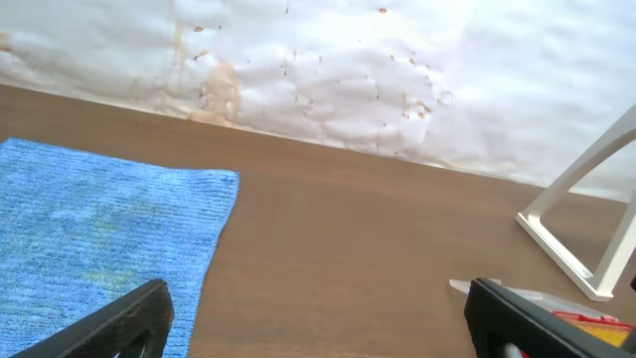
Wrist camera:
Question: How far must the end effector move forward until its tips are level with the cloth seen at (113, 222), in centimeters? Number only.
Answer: 19.4

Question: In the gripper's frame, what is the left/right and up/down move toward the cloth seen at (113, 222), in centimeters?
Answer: left 21.8, down 11.4

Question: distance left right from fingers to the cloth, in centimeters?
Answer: left 21.8

